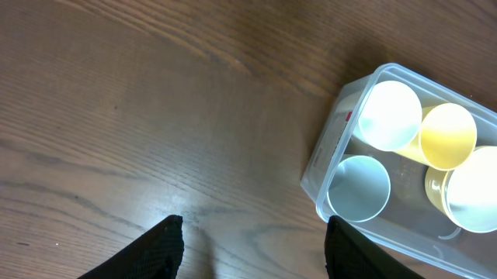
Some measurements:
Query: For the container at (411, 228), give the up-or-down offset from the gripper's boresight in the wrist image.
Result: Should be 22.8 cm down.
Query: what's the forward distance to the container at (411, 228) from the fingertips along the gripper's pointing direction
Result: Around 22.4 cm forward.
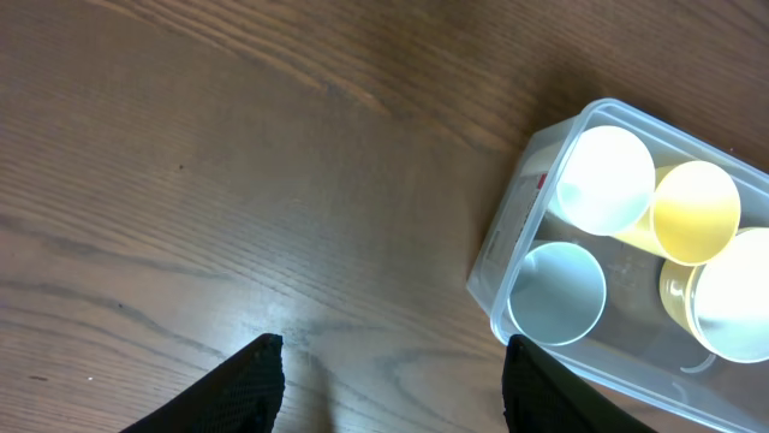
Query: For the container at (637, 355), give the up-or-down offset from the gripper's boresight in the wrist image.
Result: Should be 22.8 cm down.
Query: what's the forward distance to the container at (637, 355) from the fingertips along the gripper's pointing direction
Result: Around 22.2 cm forward.
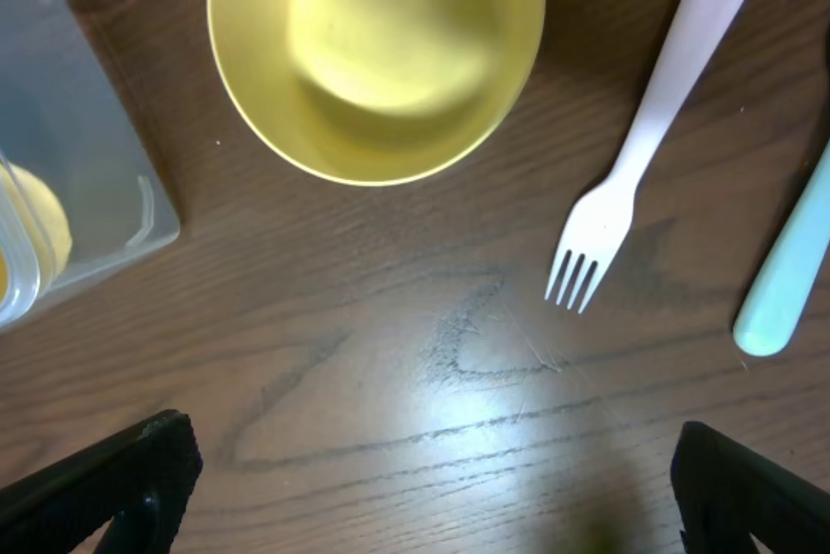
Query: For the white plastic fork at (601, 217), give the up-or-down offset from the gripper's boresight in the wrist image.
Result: Should be 0.5 cm up.
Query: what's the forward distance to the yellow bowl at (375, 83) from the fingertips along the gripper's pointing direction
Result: Around 16.1 cm forward.
